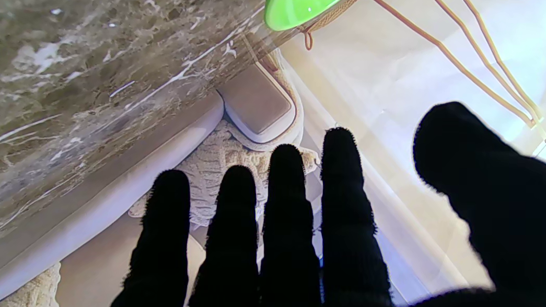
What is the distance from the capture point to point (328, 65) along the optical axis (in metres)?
0.504

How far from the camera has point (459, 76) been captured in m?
0.533

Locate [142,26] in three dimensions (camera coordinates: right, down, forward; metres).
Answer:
(-0.088, -0.086, 0.192)

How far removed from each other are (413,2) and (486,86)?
0.219 m

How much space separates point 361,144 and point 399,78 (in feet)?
0.473

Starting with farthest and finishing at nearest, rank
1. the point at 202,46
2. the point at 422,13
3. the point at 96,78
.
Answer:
the point at 422,13
the point at 202,46
the point at 96,78

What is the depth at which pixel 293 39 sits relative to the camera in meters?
0.511

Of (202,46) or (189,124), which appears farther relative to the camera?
(189,124)

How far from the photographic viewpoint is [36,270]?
1.641 ft

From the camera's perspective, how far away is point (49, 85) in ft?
0.616

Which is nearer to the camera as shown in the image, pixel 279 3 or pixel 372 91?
pixel 279 3

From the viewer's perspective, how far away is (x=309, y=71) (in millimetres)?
501

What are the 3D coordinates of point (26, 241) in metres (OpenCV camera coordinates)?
(-0.409, 0.146, 0.474)

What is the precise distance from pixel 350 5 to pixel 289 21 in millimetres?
397

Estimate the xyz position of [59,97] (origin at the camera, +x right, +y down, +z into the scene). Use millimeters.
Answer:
(-157, -41, 209)

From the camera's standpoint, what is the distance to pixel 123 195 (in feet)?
1.542

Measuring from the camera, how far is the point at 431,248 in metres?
0.450

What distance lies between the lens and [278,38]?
0.453 metres

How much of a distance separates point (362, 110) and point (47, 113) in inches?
16.77

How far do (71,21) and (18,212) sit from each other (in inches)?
15.82

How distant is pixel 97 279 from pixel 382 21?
0.674 m

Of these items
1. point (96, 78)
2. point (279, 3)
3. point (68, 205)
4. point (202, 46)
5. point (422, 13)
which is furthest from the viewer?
point (422, 13)

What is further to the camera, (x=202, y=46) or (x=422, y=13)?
(x=422, y=13)
